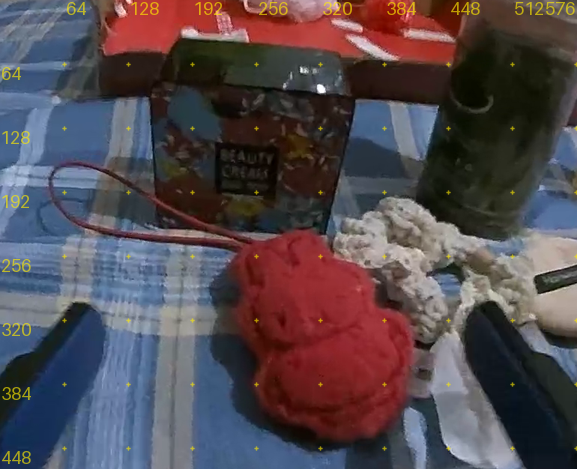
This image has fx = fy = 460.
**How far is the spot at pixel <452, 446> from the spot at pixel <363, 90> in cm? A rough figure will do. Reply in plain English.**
approx 20 cm

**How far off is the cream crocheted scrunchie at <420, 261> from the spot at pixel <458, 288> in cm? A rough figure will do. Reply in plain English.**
My estimate is 3 cm.

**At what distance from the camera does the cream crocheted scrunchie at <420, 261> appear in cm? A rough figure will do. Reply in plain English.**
The camera is 15 cm from the cream crocheted scrunchie at <420, 261>.

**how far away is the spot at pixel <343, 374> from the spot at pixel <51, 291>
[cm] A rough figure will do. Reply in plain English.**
They're about 10 cm apart.

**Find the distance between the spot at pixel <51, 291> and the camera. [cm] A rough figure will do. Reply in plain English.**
Roughly 14 cm from the viewpoint.

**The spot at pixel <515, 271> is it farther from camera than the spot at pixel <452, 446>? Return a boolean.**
true

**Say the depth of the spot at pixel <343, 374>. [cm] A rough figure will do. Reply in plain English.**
Depth: 11 cm.

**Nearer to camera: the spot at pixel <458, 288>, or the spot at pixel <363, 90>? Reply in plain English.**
The spot at pixel <458, 288>, by the look of it.

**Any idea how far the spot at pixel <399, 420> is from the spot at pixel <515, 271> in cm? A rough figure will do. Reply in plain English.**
Around 7 cm, point to point.

